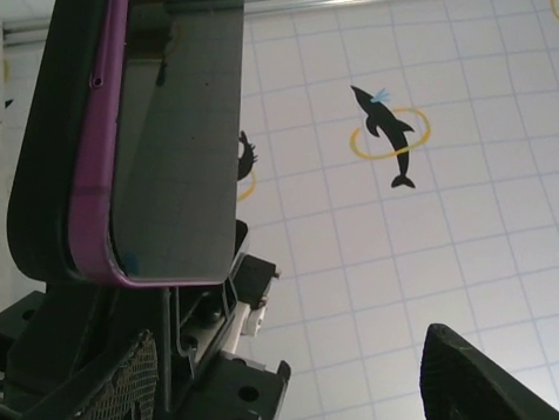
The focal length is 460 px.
Question: What's the range from the camera to the case at (39, 155)? (Unit: cm)
Answer: 8.3

Question: To center the gripper's aim on the case at (39, 155), which vertical direction in the camera picture?
Answer: up

Question: left or right of the jaws: the case at (39, 155)
Answer: left

